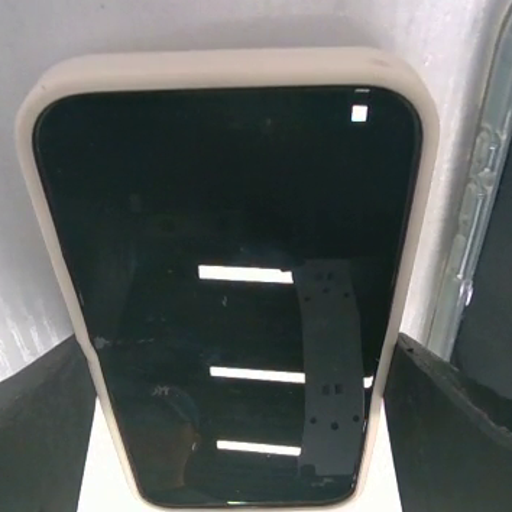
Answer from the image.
<question>Measure how far the cream case at pixel column 229, row 284 is from the gripper's fingertips. Answer in a sentence.</question>
<answer>That's about 0.035 metres.</answer>
